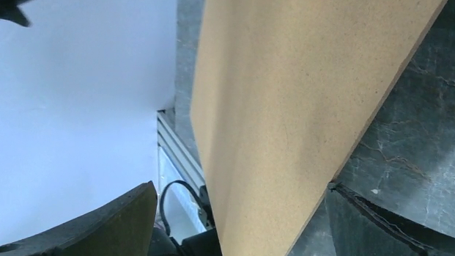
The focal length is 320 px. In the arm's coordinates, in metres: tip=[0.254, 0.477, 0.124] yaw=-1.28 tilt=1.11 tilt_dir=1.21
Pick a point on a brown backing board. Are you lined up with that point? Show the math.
Brown backing board: at (310, 40)
Going straight down, the gripper lands at: (310, 171)
Error right in the image: about -0.023 m
Error up in the image: about 0.067 m
Image right, in the arm's axes = (cos(yaw), sin(yaw)) = (cos(-1.28), sin(-1.28)) = (0.287, -0.958)
Image up, in the arm's axes = (-sin(yaw), cos(yaw)) = (0.958, 0.287)
Move = error right * image right + error up * image up = -0.023 * (0.287, -0.958) + 0.067 * (0.958, 0.287) = (0.058, 0.041) m
Target = tip + move = (0.254, 0.477) + (0.058, 0.041) = (0.312, 0.518) m
Distance to move = sqrt(0.058^2 + 0.041^2) = 0.071 m
Lined up (within 0.02 m)? 0.071 >= 0.02, so no
